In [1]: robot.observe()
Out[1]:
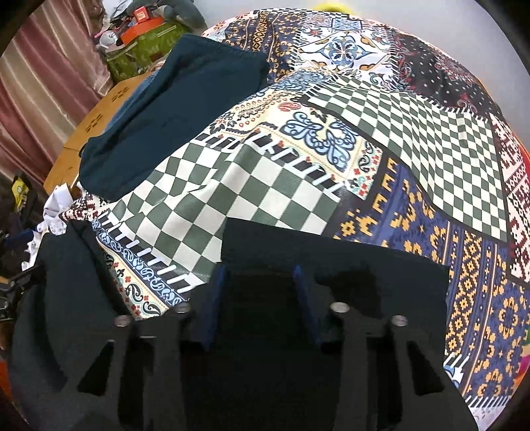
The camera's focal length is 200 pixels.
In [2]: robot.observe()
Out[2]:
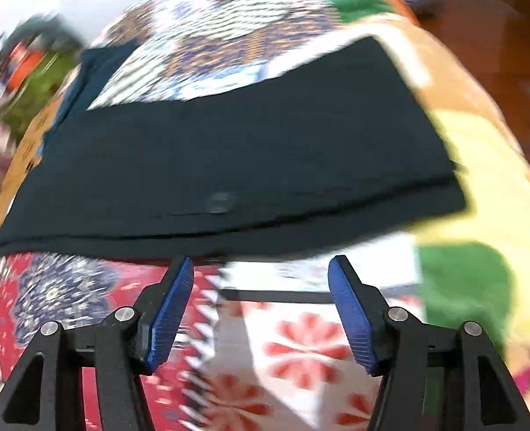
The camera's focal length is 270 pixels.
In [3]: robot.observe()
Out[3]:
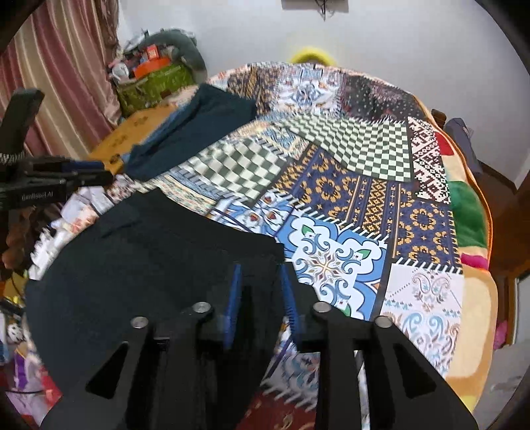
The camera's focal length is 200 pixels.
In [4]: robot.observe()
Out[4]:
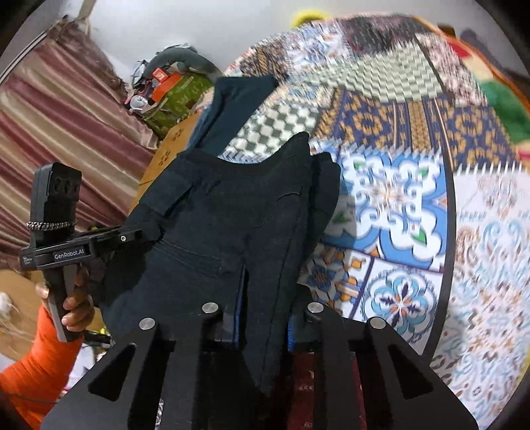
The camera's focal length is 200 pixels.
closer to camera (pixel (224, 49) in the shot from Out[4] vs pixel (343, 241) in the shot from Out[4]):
pixel (343, 241) in the shot from Out[4]
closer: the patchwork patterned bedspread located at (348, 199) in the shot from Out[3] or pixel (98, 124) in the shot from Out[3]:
the patchwork patterned bedspread located at (348, 199) in the shot from Out[3]
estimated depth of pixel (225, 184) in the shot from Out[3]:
281 millimeters
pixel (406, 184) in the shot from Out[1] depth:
125 millimeters
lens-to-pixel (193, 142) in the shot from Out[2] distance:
208 millimeters
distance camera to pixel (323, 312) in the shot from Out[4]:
74 millimeters
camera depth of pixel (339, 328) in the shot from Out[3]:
63 millimeters
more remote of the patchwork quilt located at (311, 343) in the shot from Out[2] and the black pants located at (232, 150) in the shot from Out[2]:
the black pants
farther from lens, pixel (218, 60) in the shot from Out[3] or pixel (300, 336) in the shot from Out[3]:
pixel (218, 60) in the shot from Out[3]
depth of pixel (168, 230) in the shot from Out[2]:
175 millimeters
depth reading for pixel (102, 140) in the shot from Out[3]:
1219 millimeters
